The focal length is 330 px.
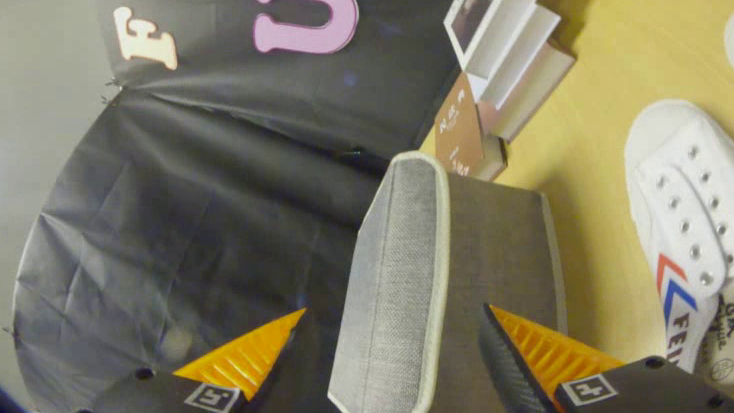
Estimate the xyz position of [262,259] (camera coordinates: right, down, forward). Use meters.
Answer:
(-0.318, 0.186, 0.953)

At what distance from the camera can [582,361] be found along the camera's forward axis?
0.273 feet

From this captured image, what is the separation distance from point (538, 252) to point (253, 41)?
1025mm

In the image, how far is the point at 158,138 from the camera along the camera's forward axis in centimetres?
111.0

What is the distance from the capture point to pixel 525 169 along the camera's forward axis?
1.292 ft

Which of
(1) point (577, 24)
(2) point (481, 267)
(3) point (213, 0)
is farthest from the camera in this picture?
(3) point (213, 0)

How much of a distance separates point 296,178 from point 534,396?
1.091m

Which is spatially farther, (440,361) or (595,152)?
(595,152)

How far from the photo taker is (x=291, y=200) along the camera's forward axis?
109.0 centimetres

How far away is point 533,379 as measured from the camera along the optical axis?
0.079m

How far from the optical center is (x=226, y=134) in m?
1.122

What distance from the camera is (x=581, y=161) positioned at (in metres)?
0.289

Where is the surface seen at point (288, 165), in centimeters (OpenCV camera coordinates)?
(-27.5, -16.0, 111.5)

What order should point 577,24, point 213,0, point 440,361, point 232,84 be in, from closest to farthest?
point 440,361, point 577,24, point 213,0, point 232,84

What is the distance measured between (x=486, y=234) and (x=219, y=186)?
998 millimetres

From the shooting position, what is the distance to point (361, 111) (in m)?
1.072

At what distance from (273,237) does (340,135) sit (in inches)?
19.05

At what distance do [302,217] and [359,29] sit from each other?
2.209 feet

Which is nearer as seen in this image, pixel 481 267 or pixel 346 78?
pixel 481 267

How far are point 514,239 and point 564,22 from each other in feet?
1.161

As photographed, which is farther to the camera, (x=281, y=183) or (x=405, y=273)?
(x=281, y=183)

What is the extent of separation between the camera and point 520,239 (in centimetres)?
27.6

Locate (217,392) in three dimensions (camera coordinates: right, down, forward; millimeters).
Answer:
(-44, 61, 72)
